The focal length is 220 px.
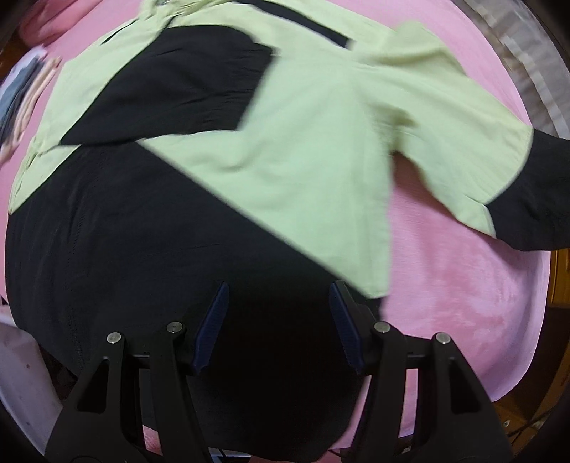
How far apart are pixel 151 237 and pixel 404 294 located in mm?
198

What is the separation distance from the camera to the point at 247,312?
14.0 centimetres

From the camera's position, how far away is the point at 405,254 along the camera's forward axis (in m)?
0.145

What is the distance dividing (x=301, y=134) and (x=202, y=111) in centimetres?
9.8

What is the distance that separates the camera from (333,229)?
0.148 metres

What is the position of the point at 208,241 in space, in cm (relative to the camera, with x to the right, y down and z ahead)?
(-5.4, 0.7, 15.1)

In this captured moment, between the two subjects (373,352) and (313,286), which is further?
(313,286)

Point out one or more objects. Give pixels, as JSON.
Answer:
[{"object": "pink blanket", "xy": [463, 278]}]

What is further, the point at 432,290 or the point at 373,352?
the point at 432,290

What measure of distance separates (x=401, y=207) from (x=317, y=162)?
0.074 meters

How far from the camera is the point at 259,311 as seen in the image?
141 mm

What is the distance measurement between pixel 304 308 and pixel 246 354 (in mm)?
53

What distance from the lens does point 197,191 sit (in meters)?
0.161

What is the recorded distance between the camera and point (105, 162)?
0.170 metres

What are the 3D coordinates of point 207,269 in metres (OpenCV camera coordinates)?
(-0.053, 0.027, 0.147)

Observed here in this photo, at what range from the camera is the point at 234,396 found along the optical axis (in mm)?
126

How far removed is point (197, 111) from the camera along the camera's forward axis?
6.84 inches
